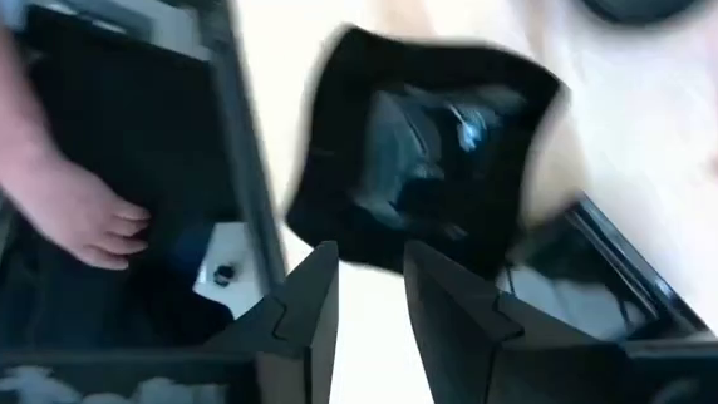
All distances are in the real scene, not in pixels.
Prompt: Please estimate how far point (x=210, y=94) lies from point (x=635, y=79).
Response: 19.1 cm

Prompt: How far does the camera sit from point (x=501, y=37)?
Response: 16.3 cm

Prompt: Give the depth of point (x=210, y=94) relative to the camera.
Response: 21.4 cm

